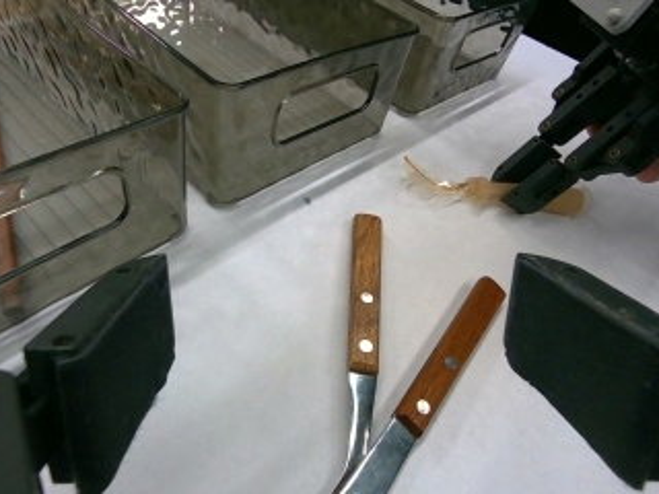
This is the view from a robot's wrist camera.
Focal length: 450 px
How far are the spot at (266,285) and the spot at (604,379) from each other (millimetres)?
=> about 165mm
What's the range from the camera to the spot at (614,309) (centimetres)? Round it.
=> about 7cm
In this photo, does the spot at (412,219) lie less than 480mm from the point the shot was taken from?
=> yes
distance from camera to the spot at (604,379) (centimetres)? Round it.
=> about 7cm
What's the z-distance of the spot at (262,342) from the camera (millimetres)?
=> about 200mm
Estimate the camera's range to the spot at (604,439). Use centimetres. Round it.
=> about 8cm
